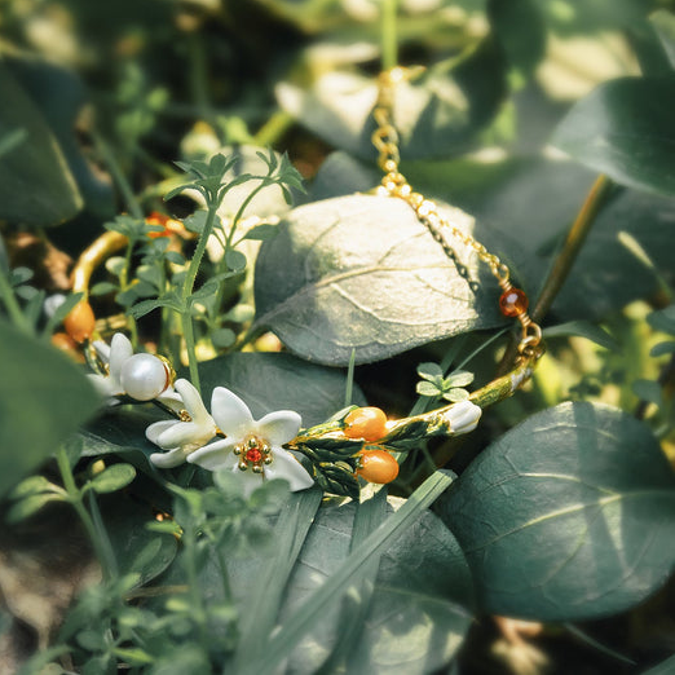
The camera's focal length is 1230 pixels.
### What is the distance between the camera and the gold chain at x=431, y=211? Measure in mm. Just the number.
202

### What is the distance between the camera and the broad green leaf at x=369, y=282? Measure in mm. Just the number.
194

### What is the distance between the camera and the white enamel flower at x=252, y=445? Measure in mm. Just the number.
177

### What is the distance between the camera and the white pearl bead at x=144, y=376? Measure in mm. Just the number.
177

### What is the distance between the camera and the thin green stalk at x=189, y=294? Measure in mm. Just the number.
177

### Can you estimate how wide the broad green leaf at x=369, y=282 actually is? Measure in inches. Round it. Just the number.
1

